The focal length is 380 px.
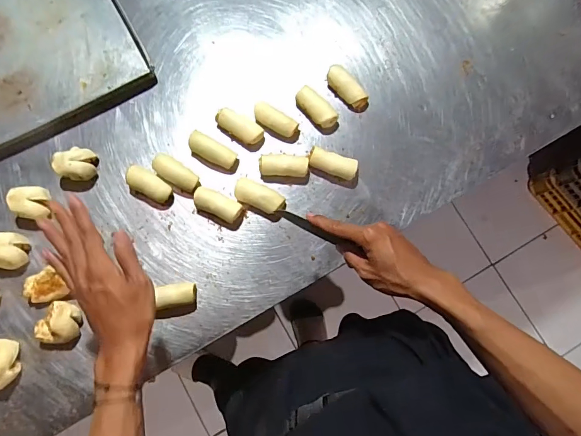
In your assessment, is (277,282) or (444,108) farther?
(444,108)

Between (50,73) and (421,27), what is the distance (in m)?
0.687

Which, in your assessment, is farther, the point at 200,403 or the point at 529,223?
the point at 529,223

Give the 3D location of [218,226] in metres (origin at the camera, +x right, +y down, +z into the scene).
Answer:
(-0.118, 0.014, 0.630)

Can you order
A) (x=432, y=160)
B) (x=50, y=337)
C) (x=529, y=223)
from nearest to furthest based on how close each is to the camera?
(x=50, y=337), (x=432, y=160), (x=529, y=223)

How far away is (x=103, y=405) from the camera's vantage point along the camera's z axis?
38.0cm

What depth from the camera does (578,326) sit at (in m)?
1.638

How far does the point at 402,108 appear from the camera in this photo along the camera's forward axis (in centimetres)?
68.4

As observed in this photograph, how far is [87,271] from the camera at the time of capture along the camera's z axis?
1.350 feet

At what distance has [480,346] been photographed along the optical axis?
0.410 metres

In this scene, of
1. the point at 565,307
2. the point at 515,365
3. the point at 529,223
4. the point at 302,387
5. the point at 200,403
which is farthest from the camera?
the point at 565,307

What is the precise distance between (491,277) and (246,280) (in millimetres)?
1157

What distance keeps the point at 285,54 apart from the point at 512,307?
1.259 metres

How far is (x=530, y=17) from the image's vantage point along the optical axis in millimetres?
724

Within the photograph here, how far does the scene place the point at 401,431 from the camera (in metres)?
0.302

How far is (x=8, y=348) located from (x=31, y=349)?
0.098 feet

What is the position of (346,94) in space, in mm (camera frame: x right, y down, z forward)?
(97, -216, 664)

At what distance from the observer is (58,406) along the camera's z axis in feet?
1.881

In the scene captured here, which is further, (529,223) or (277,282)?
(529,223)

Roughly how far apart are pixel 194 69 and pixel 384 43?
1.158 ft

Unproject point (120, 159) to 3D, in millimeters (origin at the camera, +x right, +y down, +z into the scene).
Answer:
(-291, -100, 651)

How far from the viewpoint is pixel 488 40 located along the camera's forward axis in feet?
2.320

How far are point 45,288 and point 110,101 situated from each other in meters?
0.332
